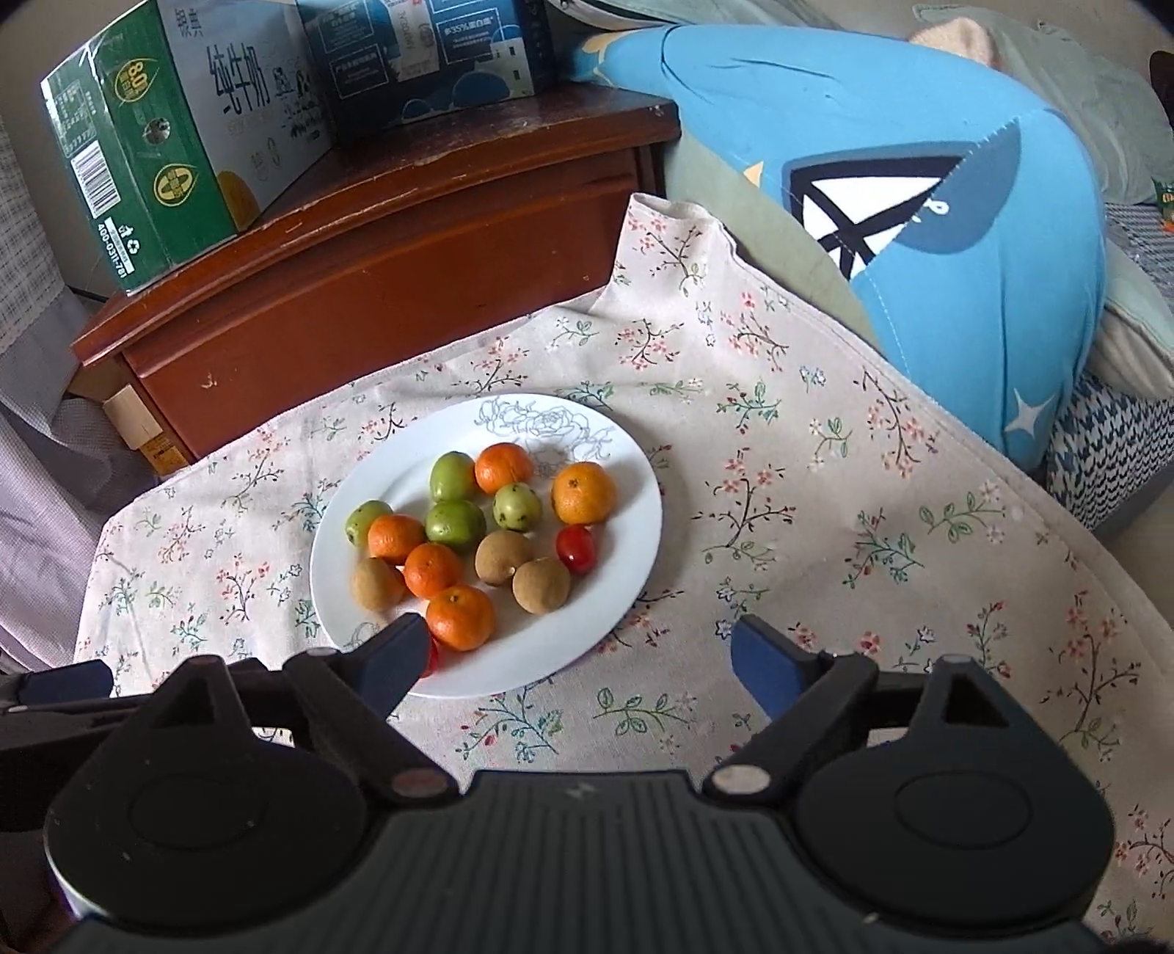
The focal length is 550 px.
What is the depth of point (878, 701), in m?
0.08
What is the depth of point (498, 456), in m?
0.30
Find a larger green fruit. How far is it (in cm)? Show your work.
Pixel: (454, 525)
Opposite edges: (428, 513), (484, 534)
Apparent size = sqrt((484 - 428)^2 + (534 - 513)^2) = 60 px
Real size ≈ 3.2 cm
Depth = focal length * real size / apparent size = 550 * 3.2 / 60 = 29.3 cm
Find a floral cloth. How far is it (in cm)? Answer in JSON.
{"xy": [829, 505], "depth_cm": 27.8}
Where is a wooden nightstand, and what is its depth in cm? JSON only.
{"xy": [450, 227], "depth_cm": 34.5}
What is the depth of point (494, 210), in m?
0.35
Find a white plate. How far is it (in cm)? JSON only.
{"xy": [560, 432], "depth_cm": 33.6}
